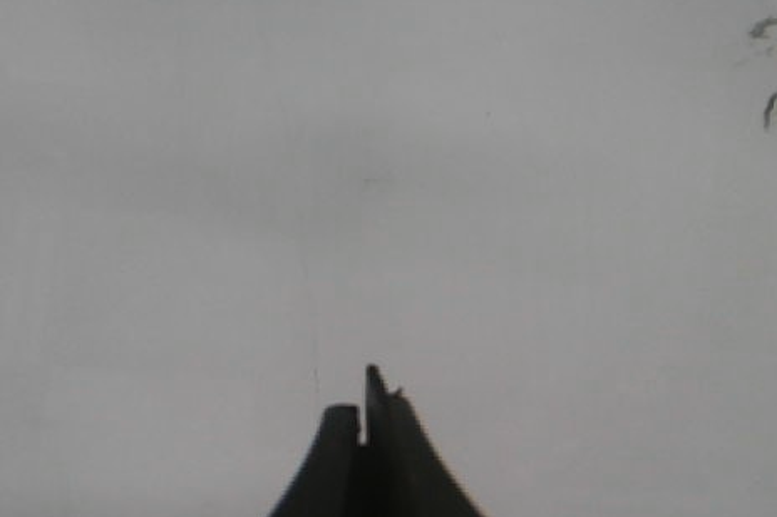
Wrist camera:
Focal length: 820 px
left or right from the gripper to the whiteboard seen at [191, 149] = left
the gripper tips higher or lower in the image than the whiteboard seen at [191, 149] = lower
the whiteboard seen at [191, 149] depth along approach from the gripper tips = 0.225 metres
